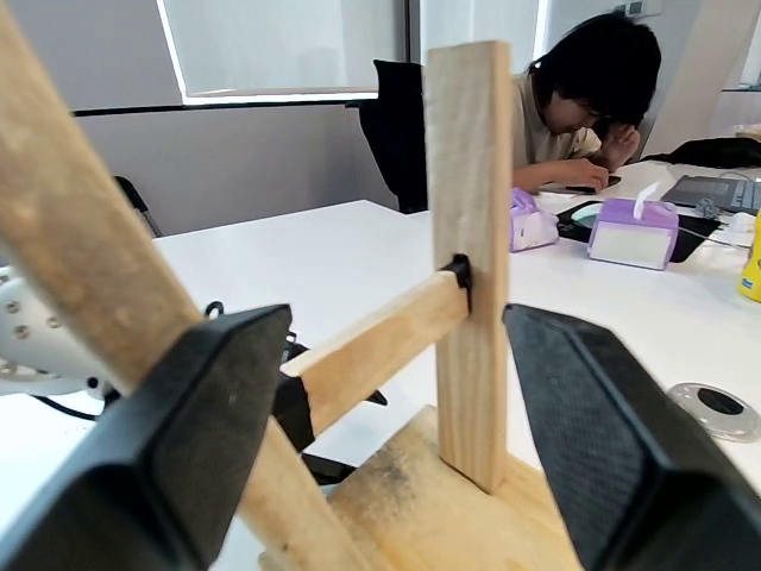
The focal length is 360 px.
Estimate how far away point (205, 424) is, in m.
0.063
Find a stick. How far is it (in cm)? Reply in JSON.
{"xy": [469, 101], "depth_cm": 14.1}
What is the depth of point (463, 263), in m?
0.163
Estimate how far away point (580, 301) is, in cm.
42.1
